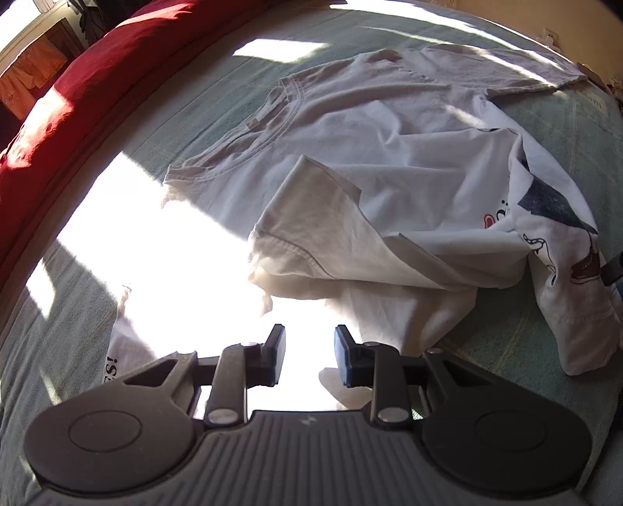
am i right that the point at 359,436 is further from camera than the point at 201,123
No
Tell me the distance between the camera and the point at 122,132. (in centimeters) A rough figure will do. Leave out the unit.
41
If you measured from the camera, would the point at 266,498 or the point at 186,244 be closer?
point at 266,498
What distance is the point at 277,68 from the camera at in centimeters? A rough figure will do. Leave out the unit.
37
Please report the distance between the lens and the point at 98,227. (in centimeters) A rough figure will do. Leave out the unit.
32
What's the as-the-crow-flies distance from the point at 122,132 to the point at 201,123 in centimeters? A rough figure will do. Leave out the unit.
20
